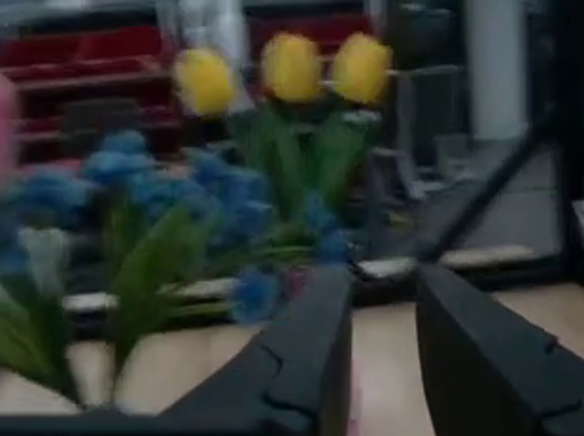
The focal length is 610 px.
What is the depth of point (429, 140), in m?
3.180
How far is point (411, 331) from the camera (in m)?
0.703
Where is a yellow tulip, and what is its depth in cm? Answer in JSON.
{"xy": [292, 53], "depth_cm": 43.9}
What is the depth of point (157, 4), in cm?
381.7
